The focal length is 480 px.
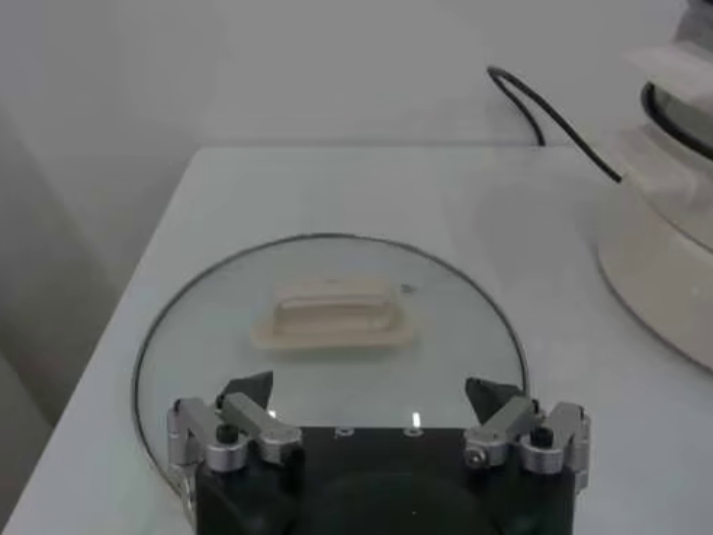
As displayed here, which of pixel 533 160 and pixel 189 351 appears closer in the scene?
pixel 189 351

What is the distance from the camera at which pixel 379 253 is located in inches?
16.81

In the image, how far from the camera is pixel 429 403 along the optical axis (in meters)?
0.310

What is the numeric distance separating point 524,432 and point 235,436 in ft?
0.312

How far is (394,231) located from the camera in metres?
0.462

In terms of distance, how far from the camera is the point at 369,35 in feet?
1.716

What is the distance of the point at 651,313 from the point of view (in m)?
0.367

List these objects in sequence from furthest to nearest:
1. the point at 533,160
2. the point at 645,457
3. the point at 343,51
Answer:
the point at 533,160, the point at 343,51, the point at 645,457

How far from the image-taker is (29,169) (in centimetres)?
55.8

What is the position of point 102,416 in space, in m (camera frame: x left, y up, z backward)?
(0.159, -0.093, -0.292)

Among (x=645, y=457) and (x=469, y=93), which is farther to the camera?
(x=469, y=93)

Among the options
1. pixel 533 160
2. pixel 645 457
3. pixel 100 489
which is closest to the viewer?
pixel 100 489

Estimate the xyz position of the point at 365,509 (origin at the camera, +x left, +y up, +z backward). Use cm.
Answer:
(-0.2, -6.2, -12.1)

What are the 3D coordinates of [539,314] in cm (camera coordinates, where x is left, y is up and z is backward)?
(-14.5, -3.8, -38.4)

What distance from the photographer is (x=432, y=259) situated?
0.425 metres

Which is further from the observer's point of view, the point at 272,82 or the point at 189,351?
the point at 272,82

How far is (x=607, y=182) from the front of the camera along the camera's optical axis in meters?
0.561

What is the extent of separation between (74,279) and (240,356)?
45.5 centimetres

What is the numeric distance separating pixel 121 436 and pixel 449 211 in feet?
1.174

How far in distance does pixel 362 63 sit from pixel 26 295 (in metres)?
0.557

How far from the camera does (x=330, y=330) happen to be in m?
0.319

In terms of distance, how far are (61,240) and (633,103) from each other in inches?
29.55

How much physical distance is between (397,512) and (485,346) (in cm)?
24.3
